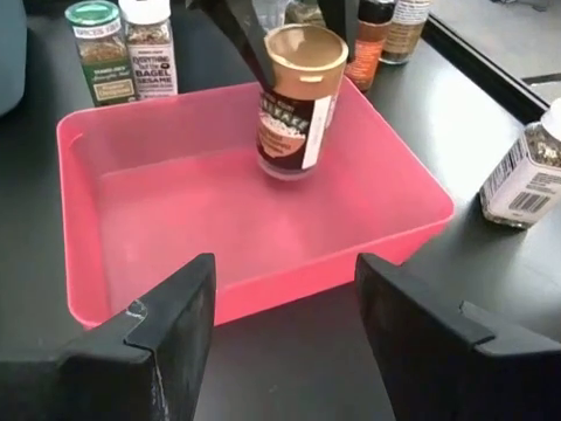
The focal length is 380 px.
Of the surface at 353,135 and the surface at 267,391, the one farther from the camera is the surface at 353,135.
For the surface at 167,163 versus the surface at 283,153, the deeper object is the surface at 167,163.
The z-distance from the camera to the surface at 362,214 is 34 centimetres.
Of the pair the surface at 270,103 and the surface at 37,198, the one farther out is the surface at 37,198.
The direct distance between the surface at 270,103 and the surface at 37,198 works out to 22 centimetres.
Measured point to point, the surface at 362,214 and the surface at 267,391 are 17 centimetres apart.
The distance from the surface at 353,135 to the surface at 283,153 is 9 centimetres.
